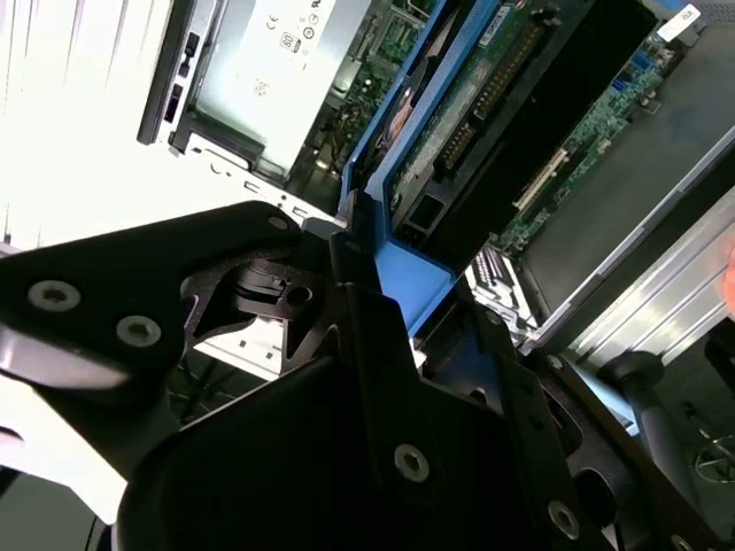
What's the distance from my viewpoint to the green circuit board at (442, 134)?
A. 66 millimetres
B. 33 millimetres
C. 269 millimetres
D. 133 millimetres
D
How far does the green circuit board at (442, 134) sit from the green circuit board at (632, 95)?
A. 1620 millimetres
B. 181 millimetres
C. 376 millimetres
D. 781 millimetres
C
